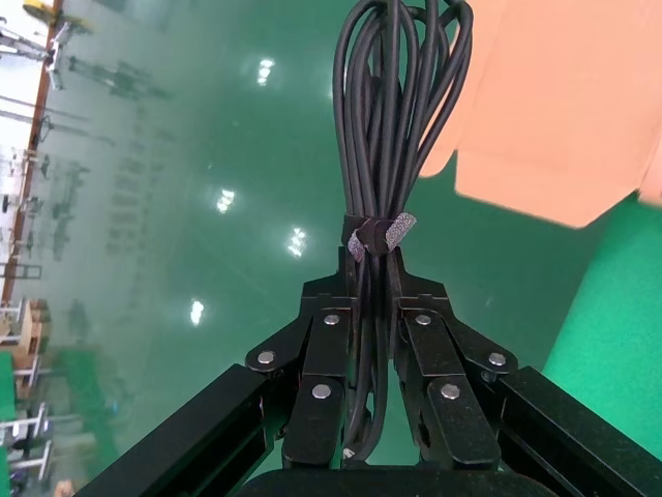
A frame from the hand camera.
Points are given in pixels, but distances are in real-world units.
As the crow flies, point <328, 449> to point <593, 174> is 39.0 cm.
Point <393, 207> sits 15.8 cm from the camera.
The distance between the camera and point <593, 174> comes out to 38.0 cm.
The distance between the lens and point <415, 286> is 14.2 cm.
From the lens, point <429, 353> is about 10.7 cm away.
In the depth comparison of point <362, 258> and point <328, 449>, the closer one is point <328, 449>.
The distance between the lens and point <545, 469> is 9.1 cm.
